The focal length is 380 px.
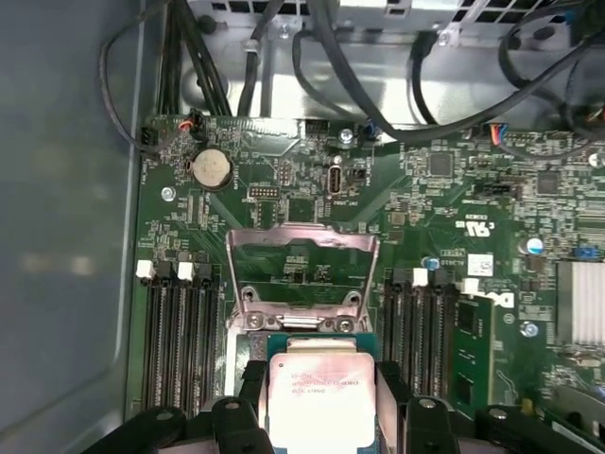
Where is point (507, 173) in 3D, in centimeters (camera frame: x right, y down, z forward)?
(11.2, -3.1, 20.1)

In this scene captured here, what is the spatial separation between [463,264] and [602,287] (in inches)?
2.70

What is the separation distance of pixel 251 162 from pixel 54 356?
0.125 m

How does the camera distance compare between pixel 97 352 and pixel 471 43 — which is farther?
pixel 471 43

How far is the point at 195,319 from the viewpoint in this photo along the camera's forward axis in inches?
7.72

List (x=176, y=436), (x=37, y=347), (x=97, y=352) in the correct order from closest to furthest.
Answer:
(x=176, y=436), (x=37, y=347), (x=97, y=352)

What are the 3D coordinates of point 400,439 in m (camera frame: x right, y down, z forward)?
(0.030, 0.061, 0.110)

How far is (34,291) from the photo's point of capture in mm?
130

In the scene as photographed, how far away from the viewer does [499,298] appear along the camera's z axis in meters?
0.197

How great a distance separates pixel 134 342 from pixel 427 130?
18.9 cm

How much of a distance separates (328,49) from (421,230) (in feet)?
0.340

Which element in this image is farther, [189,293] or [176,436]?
[189,293]

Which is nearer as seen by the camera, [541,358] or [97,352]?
[97,352]

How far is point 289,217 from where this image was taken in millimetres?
201

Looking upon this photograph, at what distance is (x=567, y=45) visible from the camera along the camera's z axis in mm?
219

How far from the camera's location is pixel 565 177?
0.200 metres

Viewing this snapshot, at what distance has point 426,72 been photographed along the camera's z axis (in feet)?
0.716

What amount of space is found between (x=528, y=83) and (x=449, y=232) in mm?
84

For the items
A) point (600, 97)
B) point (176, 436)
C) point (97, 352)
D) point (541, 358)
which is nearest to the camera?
point (176, 436)

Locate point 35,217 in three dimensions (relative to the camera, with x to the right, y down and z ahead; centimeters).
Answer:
(-9.2, -0.5, 12.8)

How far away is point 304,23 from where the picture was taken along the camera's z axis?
21.6 cm

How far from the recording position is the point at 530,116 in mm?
214

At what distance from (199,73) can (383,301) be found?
0.538ft
